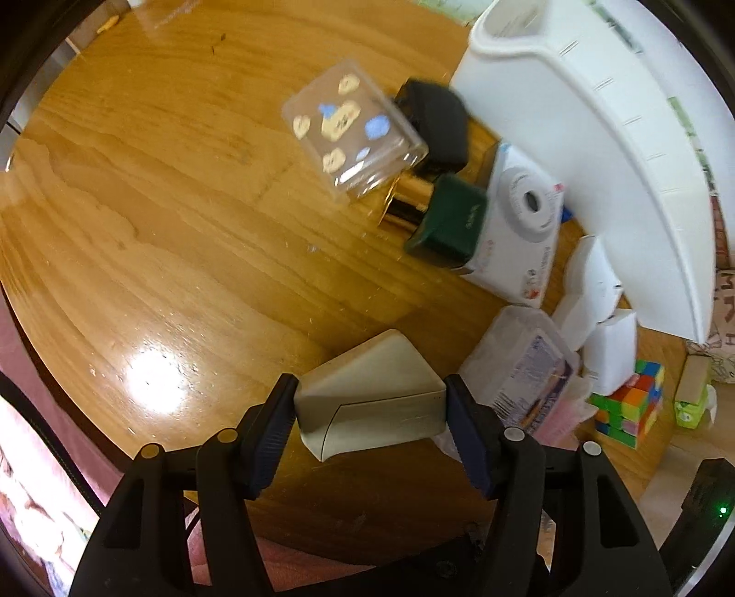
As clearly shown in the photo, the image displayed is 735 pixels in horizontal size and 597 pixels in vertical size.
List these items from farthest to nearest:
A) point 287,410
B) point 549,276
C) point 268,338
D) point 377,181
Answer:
point 549,276 → point 268,338 → point 377,181 → point 287,410

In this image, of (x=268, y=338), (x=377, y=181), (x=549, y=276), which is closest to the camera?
(x=377, y=181)

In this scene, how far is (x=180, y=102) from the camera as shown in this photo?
11.7 centimetres

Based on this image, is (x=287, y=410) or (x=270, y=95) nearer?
(x=287, y=410)

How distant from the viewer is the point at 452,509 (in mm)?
160

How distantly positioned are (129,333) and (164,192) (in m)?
0.084

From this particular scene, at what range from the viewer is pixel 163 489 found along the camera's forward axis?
45mm

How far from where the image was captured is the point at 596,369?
154 millimetres

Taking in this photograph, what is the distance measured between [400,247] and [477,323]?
62 millimetres

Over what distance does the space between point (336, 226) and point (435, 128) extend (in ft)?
0.243

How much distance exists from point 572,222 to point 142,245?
0.945 feet

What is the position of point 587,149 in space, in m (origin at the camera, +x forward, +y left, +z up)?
(0.101, -0.119, 0.086)

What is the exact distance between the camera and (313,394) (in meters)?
0.098

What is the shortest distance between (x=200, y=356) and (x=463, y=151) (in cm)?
17.7

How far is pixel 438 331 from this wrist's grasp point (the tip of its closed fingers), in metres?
0.048

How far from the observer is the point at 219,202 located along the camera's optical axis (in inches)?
5.04

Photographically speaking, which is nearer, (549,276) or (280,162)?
(280,162)

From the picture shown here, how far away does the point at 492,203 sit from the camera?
0.131m

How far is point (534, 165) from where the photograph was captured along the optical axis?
0.446 feet

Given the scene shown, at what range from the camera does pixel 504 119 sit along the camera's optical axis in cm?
12.8

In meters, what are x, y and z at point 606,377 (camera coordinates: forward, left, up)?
(0.146, -0.173, -0.051)

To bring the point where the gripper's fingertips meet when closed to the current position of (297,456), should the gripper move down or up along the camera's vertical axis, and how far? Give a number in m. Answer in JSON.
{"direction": "down", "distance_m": 0.050}

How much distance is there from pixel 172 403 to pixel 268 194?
129 millimetres

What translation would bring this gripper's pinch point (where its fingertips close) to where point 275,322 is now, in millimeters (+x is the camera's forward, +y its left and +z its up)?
(6, 46, 27)

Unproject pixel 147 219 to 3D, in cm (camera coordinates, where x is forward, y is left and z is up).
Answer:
(12.0, 12.7, 5.0)

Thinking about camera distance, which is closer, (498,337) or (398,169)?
(398,169)

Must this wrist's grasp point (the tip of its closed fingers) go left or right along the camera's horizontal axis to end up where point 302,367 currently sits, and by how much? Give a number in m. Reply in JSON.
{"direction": "left", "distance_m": 0.033}
